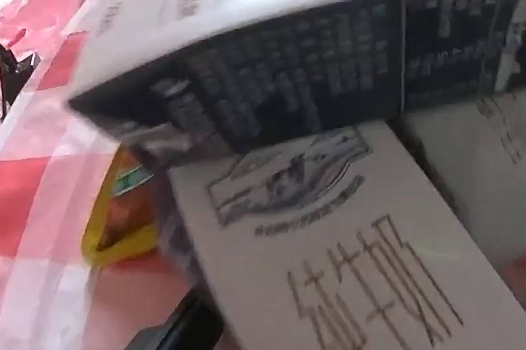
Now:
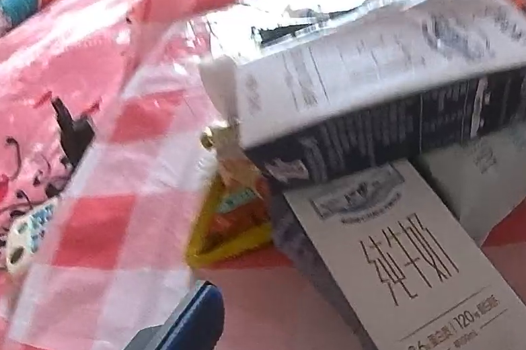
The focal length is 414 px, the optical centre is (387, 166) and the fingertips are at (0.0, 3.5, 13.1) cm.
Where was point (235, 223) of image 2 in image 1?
[135, 212]
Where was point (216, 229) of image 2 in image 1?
[111, 219]
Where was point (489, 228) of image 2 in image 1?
[519, 249]
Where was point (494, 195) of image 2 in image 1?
out of view
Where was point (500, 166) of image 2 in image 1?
out of view
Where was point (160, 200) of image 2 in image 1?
[71, 167]
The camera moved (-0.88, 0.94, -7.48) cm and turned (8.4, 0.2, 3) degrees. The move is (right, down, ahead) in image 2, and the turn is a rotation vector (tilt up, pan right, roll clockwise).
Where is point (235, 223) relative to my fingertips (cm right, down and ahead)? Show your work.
Match in image 1: (135, 212)
Lens distortion: too large to triangulate
Estimated depth ≈ 19.0 cm
Right of the camera ≈ -7.4 cm
Down from the camera ≈ 2.7 cm
From the fingertips = (right, down, depth) - fingertips = (-7.4, 2.7, 19.0) - (0.0, 3.5, 13.1) = (-7.4, -0.8, 5.9) cm
Between the fingers? no
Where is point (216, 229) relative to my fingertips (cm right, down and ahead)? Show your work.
Match in image 1: (111, 219)
Lens distortion: too large to triangulate
Estimated depth ≈ 19.1 cm
Right of the camera ≈ -8.5 cm
Down from the camera ≈ 3.1 cm
From the fingertips = (right, down, depth) - fingertips = (-8.5, 3.1, 19.1) - (0.0, 3.5, 13.1) = (-8.5, -0.4, 6.0) cm
Between the fingers? no
